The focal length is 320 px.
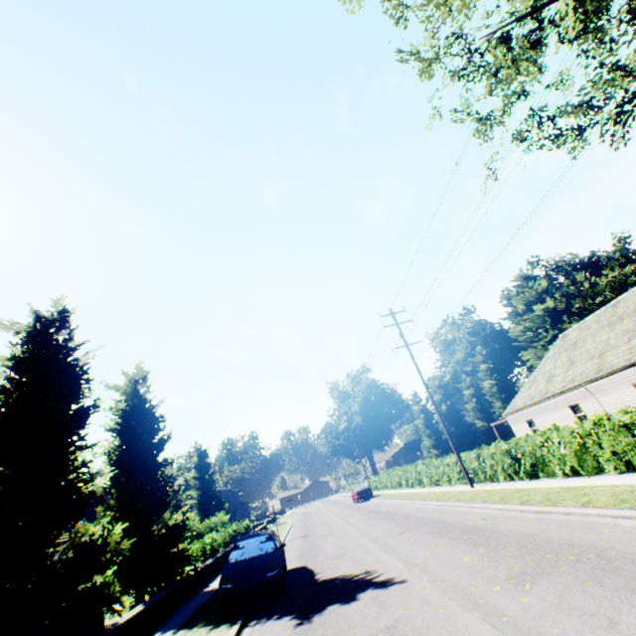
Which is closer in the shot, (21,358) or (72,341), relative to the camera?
(21,358)

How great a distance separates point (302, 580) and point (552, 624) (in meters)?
8.55

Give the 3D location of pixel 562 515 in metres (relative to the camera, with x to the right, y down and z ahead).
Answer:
(6.43, 5.18, 8.35)

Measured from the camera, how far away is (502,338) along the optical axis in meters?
71.5

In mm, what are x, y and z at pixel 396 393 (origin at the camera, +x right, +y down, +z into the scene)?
(18782, 18064, 76562)

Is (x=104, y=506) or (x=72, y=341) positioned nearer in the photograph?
(x=72, y=341)

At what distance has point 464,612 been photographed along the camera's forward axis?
16.8 feet

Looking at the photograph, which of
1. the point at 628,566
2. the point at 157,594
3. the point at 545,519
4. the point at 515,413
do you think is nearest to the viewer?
the point at 628,566

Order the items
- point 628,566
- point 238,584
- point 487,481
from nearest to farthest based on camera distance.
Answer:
point 628,566, point 238,584, point 487,481

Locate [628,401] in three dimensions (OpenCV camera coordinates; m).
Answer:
(17.87, 4.83, 18.30)

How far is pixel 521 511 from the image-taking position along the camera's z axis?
10070 mm

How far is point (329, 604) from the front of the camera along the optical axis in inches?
294

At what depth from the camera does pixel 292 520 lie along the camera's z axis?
141 ft

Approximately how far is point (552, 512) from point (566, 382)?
56.4ft

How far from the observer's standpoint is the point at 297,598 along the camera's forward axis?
8.71 meters

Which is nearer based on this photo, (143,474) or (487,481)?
(143,474)

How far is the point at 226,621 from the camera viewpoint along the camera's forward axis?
837 cm

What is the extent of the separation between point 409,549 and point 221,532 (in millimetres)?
18500

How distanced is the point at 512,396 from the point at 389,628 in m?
58.6

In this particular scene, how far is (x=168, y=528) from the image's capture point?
14.1 metres

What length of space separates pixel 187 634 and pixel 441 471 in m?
19.0

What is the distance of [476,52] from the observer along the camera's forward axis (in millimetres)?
14391

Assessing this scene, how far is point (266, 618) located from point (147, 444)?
9830 millimetres
